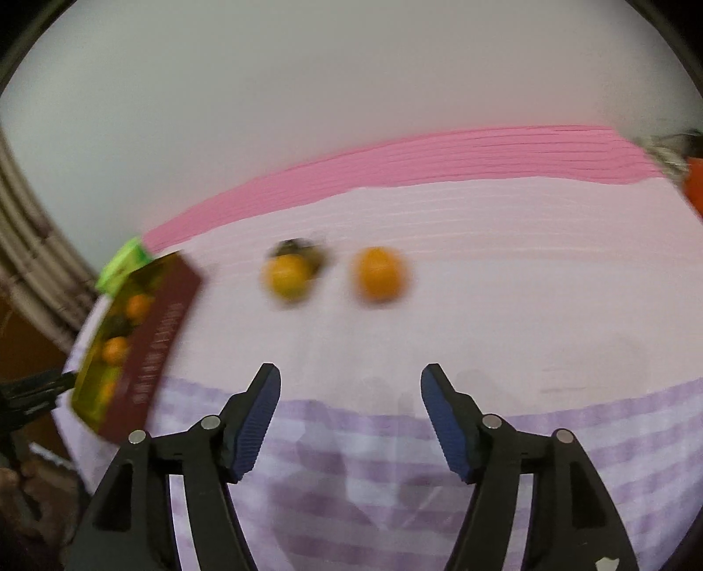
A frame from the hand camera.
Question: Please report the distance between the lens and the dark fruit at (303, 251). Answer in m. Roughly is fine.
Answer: About 0.23 m.

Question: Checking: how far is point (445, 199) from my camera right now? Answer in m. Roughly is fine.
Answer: About 0.25 m.

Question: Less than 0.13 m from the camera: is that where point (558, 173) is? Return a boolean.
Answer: False

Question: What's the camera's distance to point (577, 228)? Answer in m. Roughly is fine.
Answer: About 0.17 m.

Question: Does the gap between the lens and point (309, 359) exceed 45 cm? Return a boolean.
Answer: False

